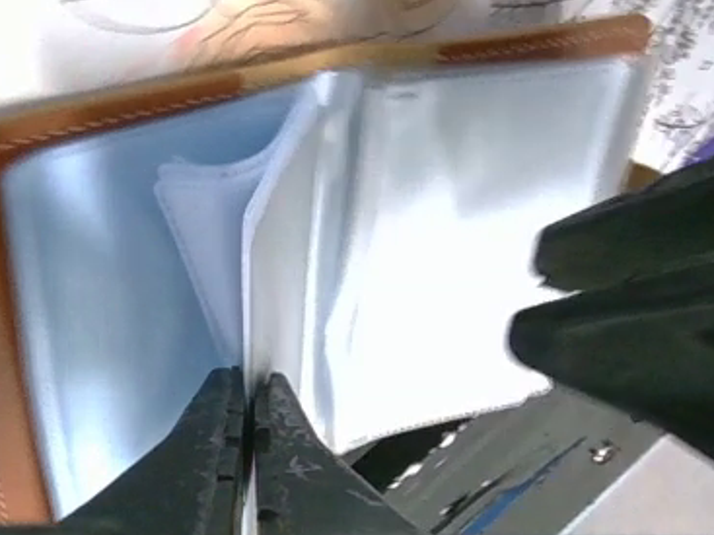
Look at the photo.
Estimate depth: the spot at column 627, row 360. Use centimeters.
14
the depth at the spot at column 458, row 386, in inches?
9
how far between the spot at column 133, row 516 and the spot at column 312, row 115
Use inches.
4
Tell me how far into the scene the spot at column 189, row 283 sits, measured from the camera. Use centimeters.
16
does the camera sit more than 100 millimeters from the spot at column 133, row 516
No
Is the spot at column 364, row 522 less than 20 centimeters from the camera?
Yes
